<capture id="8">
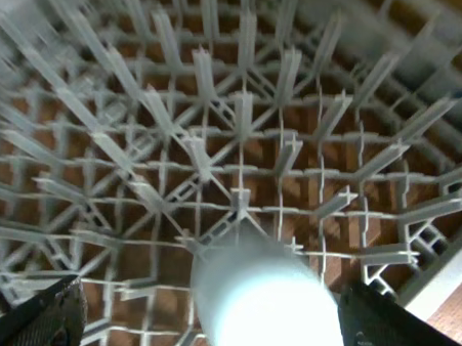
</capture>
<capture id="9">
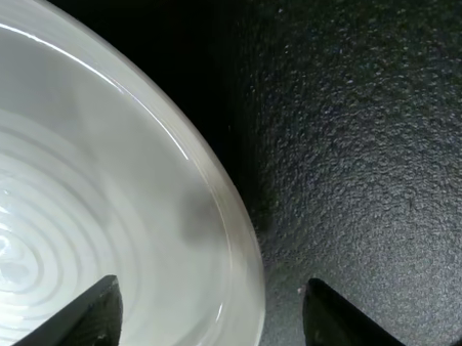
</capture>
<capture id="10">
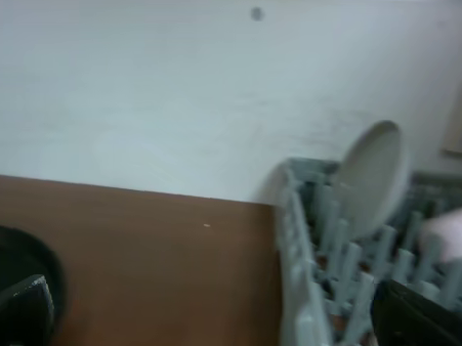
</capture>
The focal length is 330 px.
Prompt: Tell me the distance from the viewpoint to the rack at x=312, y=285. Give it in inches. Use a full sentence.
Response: Seen from the camera, the rack at x=312, y=285 lies at a depth of 10.8 inches.

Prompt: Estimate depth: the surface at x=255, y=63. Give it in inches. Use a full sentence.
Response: The surface at x=255, y=63 sits 22.2 inches from the camera.

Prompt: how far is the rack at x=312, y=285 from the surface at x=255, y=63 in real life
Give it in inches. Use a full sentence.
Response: Measured in 3D, the distance from the surface at x=255, y=63 to the rack at x=312, y=285 is 15.7 inches.

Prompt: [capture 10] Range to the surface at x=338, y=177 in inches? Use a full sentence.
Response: The depth of the surface at x=338, y=177 is 21.0 inches.

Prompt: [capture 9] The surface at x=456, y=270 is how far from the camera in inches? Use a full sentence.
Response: From the lens, the surface at x=456, y=270 is about 4.6 inches away.

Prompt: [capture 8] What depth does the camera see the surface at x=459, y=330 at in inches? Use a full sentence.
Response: Seen from the camera, the surface at x=459, y=330 lies at a depth of 11.9 inches.

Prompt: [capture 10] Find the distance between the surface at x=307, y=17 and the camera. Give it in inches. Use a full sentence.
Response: The surface at x=307, y=17 appears at a camera distance of 21.0 inches.

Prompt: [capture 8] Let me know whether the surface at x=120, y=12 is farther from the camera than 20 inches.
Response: no

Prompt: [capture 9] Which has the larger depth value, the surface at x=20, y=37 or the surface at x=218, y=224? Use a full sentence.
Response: From the camera's viewpoint, the farther of the surface at x=20, y=37 and the surface at x=218, y=224 is the surface at x=218, y=224.

